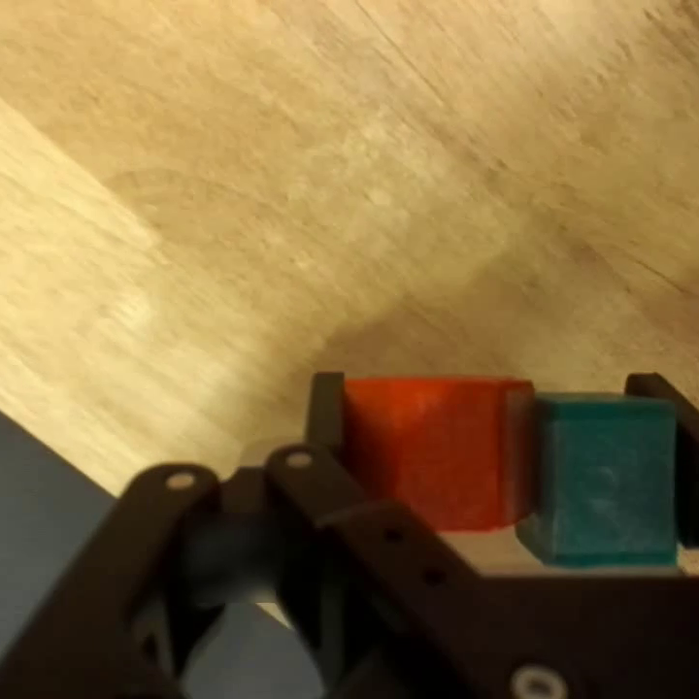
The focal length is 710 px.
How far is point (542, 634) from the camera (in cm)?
7.5
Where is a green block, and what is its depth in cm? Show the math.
Location: (607, 479)
Opposite edges: (536, 481), (675, 481)
Apparent size = 675 - 536 = 139 px
Physical size ~ 2.7 cm
Distance = focal length * physical size / apparent size = 710 * 2.7 / 139 = 13.8 cm
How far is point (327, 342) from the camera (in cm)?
20.5
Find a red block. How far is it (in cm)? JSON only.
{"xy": [431, 445], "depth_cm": 14.6}
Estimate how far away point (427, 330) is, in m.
0.205
